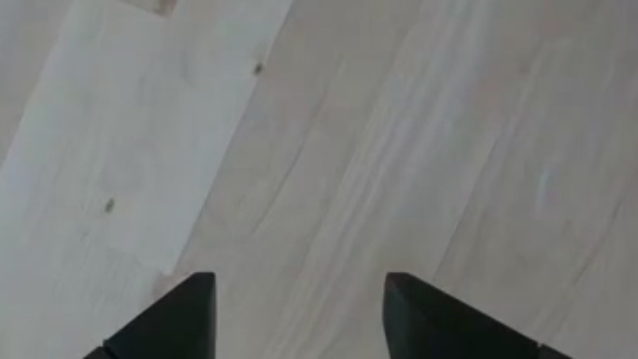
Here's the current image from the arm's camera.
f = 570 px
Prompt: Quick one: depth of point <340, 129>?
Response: I'd say 0.227 metres.

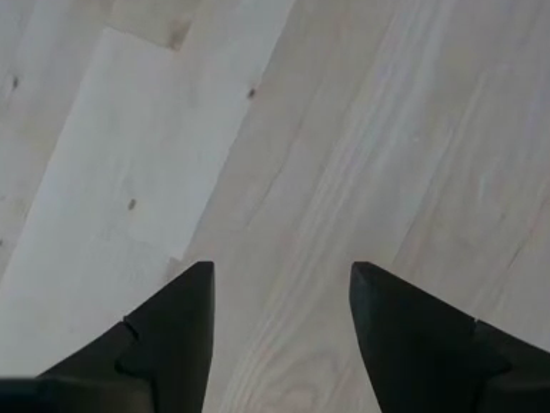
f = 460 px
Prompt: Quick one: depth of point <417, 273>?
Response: I'd say 0.216 metres.

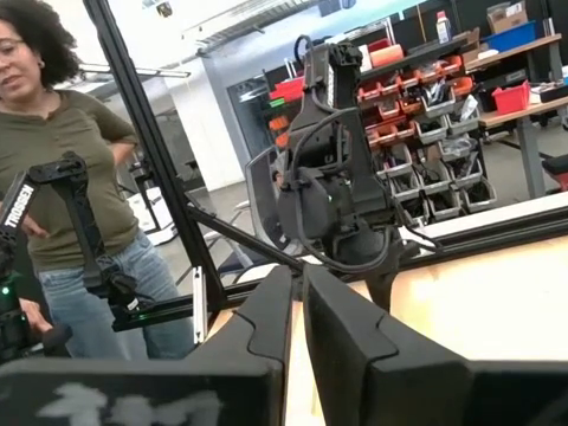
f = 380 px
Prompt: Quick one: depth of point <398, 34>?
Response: I'd say 3.625 metres.

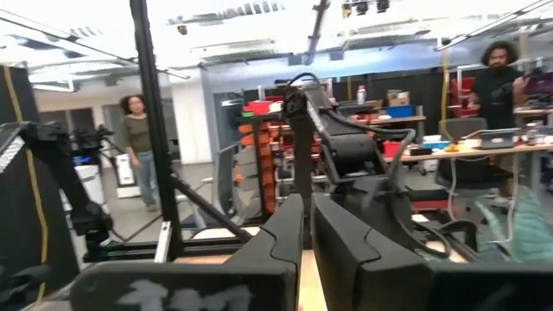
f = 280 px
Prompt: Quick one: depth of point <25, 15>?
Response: I'd say 2.940 metres.

